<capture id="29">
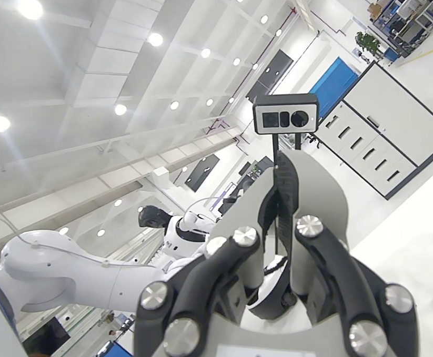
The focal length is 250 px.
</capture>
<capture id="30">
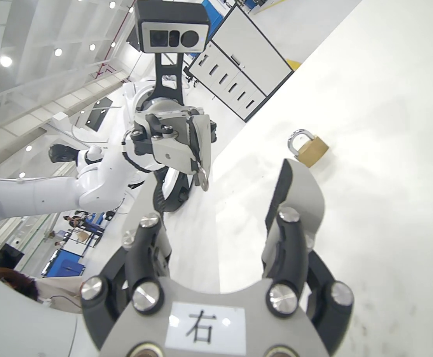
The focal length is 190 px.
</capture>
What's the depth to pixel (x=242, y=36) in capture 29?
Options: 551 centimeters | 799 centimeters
551 centimeters
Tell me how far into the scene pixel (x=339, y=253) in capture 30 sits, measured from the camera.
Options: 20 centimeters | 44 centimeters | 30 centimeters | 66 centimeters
20 centimeters
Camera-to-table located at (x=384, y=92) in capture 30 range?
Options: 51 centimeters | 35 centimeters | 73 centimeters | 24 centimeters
24 centimeters
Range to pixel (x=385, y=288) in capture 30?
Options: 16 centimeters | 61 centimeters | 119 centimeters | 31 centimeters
16 centimeters
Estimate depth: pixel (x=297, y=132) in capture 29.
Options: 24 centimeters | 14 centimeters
24 centimeters
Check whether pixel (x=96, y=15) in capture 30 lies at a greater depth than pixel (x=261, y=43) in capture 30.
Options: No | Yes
Yes
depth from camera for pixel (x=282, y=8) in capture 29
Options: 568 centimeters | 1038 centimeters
568 centimeters
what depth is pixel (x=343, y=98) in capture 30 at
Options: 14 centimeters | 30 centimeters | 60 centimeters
30 centimeters
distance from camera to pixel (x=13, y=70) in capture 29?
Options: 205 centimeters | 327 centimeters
327 centimeters
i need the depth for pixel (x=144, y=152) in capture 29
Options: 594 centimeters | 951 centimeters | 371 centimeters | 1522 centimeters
594 centimeters
